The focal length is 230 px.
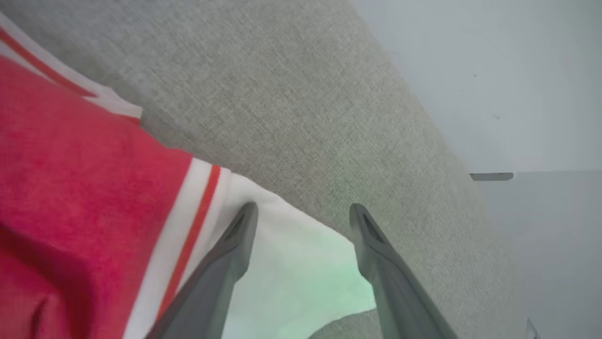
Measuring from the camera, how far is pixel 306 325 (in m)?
0.13

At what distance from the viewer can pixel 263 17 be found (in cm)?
12.6

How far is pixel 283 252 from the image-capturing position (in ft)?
0.40

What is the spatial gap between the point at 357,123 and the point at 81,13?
0.472ft

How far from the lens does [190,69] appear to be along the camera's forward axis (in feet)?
0.36

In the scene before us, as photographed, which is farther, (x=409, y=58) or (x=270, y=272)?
(x=409, y=58)

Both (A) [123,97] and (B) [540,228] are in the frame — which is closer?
(A) [123,97]

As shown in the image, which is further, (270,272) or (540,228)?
(540,228)

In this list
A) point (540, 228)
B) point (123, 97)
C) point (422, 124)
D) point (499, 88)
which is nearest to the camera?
point (123, 97)

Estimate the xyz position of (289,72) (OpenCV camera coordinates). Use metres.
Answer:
(-0.007, -0.064, 0.129)

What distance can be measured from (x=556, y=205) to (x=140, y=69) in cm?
55.5

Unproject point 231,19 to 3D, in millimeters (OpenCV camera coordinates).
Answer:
(-37, -87, 119)

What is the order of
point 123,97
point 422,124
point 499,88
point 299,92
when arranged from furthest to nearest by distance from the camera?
point 499,88
point 422,124
point 299,92
point 123,97

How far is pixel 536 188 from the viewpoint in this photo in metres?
0.34

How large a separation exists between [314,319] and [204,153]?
10.9cm

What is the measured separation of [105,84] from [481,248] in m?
0.26

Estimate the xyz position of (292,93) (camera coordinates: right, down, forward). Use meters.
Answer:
(-0.005, -0.052, 0.128)

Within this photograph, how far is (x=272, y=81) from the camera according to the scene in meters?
0.12

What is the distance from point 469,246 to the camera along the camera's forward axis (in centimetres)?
17.5

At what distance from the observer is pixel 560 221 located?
0.38 m

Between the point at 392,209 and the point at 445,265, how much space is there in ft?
0.21

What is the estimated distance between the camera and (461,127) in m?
0.34

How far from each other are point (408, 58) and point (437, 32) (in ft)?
0.17
